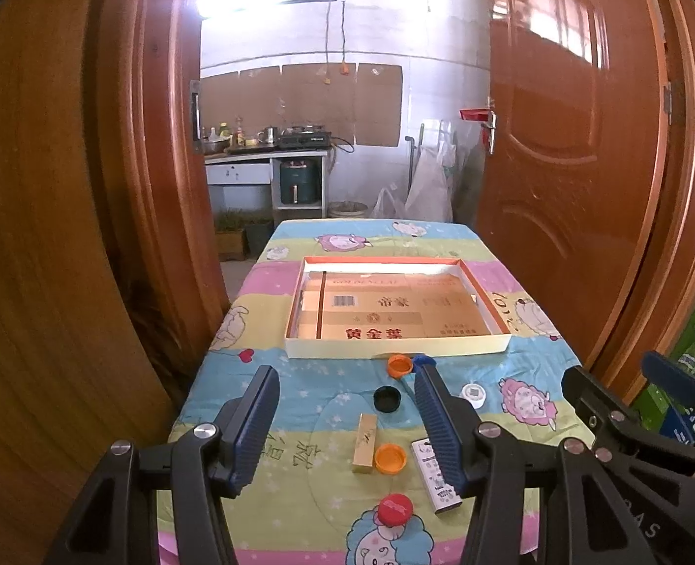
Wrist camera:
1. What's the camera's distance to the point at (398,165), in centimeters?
Maybe 215.2 cm.
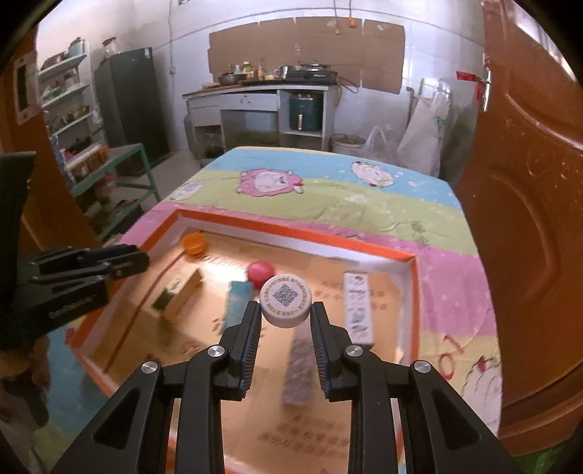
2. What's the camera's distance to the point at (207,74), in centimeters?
Maybe 169.3 cm.
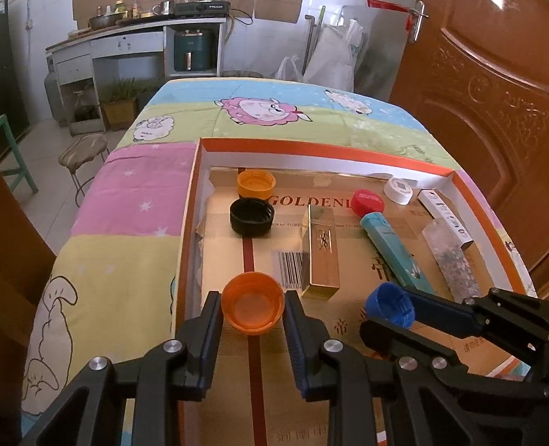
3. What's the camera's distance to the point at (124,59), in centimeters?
Maybe 126.8 cm.
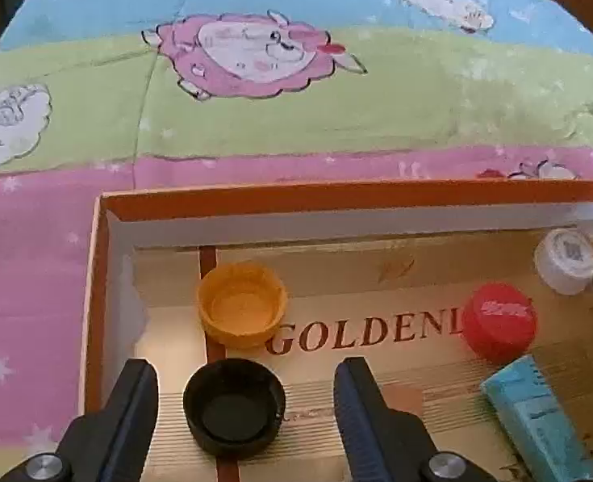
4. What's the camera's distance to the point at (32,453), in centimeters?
Maybe 13.4 cm.
